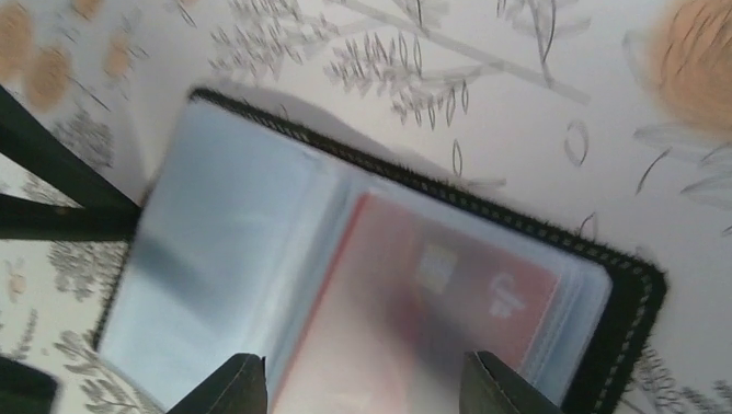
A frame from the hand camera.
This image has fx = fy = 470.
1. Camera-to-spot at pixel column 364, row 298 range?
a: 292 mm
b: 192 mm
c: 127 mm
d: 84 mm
c: 127 mm
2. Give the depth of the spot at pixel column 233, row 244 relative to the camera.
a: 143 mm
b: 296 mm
a: 143 mm
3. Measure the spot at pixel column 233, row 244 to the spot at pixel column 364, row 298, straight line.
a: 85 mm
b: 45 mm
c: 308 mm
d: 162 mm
b: 45 mm
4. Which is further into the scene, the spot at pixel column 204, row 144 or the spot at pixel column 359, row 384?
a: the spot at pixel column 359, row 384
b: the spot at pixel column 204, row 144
b: the spot at pixel column 204, row 144
